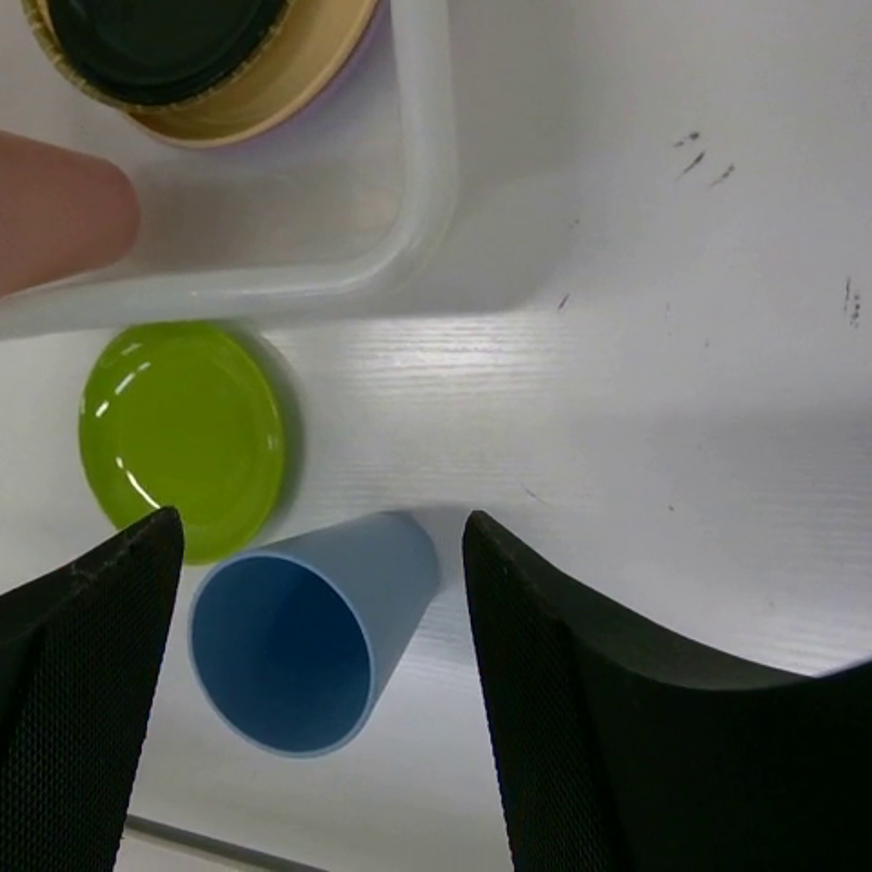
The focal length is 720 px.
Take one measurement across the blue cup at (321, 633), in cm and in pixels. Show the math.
True span ~ 7.9 cm
Edge pixels: (295, 538), (350, 738)
Span in pixels = sqrt((350 - 295)**2 + (738 - 538)**2) = 207 px
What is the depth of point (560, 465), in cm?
35.3
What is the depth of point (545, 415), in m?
0.353
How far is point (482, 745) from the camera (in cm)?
38.7
